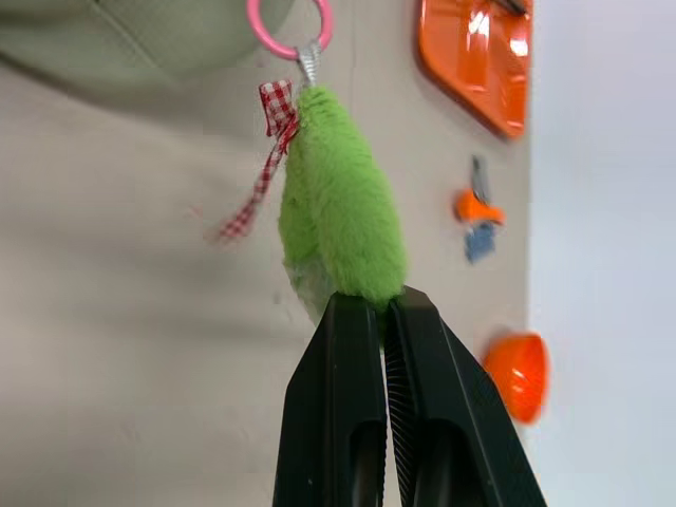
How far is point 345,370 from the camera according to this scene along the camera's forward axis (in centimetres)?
6.6

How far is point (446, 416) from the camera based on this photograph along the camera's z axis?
0.06 meters

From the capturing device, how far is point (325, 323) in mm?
78

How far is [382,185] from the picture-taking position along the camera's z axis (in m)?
0.10

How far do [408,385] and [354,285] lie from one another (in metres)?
0.03

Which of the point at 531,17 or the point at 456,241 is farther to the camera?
the point at 531,17

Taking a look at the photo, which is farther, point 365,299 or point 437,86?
point 437,86

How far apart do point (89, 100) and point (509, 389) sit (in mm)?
494

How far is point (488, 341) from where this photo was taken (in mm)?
521

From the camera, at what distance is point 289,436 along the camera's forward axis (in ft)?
0.20

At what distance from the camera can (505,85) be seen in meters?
0.58

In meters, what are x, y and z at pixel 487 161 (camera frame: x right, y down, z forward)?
(0.195, -0.117, 0.533)

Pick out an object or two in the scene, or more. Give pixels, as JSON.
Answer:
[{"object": "red-checked ribbon", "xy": [278, 107]}, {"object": "pink ring", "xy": [288, 22]}]

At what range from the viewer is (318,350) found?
0.07 meters

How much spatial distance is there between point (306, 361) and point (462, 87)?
0.47m

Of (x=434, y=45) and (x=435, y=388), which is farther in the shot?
(x=434, y=45)

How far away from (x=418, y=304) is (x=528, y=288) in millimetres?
601

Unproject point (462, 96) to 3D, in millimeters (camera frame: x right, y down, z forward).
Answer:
(145, -178, 476)
